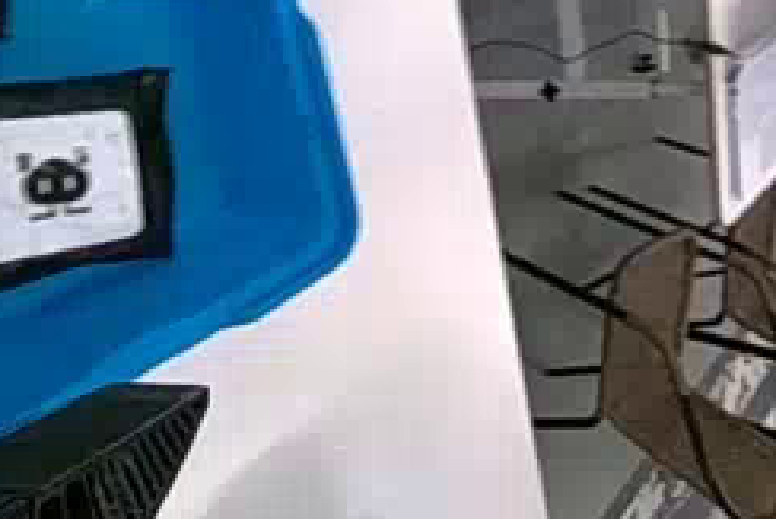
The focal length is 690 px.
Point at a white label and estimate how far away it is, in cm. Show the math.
Pixel: (52, 179)
Opposite edges: (41, 119), (58, 248)
Size in the image = √((58 - 41)² + (248 - 119)²) = 130 px
Real size ≈ 5.4 cm
Depth = focal length · real size / size in the image = 690 · 5.4 / 130 = 28.7 cm
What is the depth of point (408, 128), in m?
0.483
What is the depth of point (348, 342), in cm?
46.4
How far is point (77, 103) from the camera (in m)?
0.295
